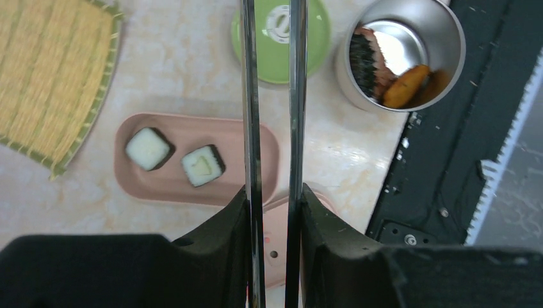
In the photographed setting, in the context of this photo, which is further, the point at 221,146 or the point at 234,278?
the point at 221,146

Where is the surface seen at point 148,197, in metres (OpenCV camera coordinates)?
(-0.149, 0.050, 0.322)

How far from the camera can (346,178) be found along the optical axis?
1.143 ft

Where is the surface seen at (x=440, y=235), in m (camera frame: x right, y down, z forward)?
(0.206, 0.101, 0.343)

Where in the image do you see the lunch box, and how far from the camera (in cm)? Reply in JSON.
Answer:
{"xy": [160, 183], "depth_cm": 34.9}

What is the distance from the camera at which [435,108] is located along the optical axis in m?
0.335

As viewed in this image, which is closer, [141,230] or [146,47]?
[146,47]

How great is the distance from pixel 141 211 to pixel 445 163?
39.0 cm

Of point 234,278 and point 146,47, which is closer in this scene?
point 234,278

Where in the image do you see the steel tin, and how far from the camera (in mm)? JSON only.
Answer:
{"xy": [448, 38], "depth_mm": 279}

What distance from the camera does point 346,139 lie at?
1.128 feet

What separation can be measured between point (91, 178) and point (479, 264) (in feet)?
1.374

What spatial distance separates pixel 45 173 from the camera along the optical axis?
14.07 inches

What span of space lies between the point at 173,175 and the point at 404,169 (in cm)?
28.9

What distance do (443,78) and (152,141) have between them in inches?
12.77

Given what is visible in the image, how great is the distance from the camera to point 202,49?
1.108ft

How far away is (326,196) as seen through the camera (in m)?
0.351

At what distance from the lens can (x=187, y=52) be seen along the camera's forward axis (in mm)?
338

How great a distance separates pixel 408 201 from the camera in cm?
34.5
